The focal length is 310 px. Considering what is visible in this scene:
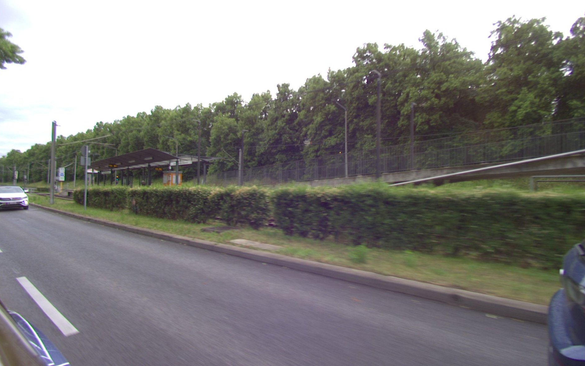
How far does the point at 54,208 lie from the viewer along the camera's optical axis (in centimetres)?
1834

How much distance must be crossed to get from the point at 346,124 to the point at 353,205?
1383 inches

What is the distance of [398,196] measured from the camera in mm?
6457

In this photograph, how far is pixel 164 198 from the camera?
1293 cm

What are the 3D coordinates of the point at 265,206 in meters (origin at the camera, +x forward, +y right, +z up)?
(9.69, -0.84, -0.70)

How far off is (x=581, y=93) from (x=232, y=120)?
47.6m

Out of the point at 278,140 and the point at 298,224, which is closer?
the point at 298,224

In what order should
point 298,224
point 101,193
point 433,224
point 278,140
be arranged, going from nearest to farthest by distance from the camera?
point 433,224 → point 298,224 → point 101,193 → point 278,140

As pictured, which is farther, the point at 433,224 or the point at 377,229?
the point at 377,229

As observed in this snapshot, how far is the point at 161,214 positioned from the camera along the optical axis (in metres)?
13.5

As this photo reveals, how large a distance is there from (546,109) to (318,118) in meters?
23.4

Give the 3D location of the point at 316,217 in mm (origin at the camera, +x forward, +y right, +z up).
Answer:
(7777, 596, -836)

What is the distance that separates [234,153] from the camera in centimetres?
5648

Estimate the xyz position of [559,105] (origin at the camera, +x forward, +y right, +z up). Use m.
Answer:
(28.81, 24.15, 6.79)

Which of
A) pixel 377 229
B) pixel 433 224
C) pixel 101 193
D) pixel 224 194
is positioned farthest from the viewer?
pixel 101 193

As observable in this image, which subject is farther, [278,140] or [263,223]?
[278,140]

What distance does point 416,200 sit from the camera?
6.26 m

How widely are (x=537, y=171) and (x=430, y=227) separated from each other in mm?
8821

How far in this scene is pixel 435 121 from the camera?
3344 centimetres

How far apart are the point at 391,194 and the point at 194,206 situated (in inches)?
293

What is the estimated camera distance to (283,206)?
865 centimetres

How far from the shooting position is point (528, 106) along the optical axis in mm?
27460

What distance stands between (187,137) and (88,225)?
178ft
